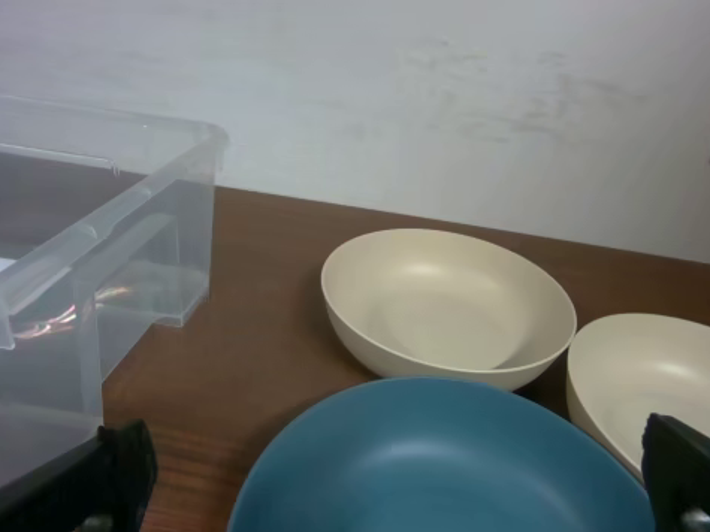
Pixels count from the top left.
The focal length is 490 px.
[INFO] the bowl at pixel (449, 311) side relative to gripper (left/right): right
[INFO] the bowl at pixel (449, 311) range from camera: 44 cm
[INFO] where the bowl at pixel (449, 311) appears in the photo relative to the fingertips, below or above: above
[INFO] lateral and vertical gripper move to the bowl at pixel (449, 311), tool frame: right: 5 cm, down: 15 cm
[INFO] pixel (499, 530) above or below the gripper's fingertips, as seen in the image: below
